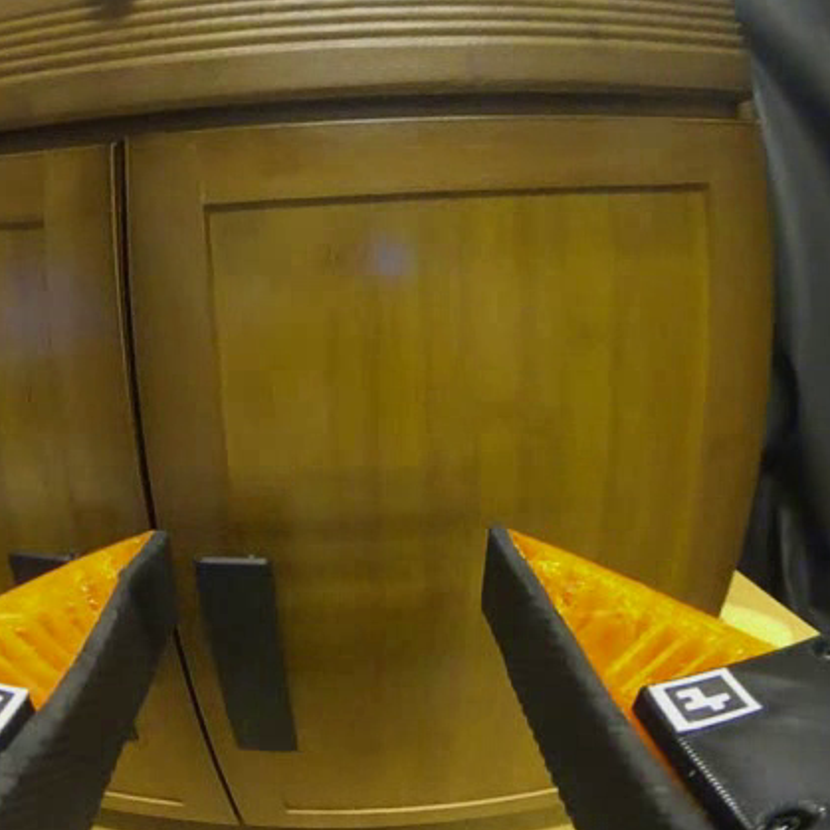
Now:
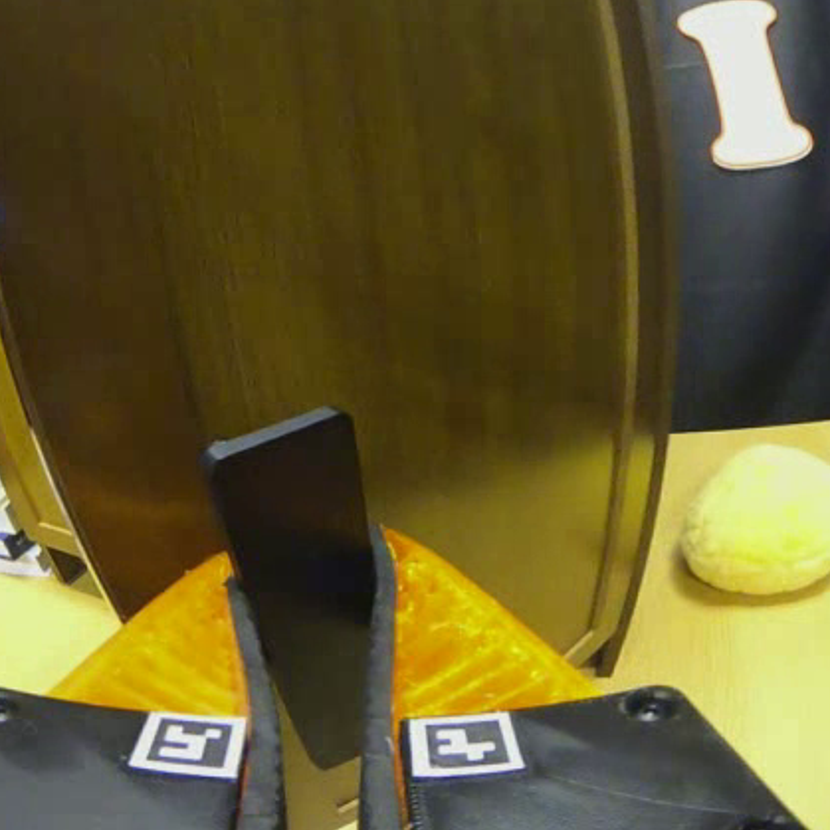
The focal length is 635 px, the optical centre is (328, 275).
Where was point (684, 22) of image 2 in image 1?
hidden
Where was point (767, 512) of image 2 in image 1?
hidden
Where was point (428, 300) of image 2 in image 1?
hidden
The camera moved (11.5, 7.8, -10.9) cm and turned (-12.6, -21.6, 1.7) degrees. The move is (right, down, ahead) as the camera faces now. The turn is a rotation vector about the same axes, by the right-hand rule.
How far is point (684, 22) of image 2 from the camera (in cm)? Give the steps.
In image 1: hidden, so can't triangulate
Depth by eye: about 83.4 cm
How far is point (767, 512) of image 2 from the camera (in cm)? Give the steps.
In image 1: hidden, so can't triangulate
Depth by eye: about 41.9 cm
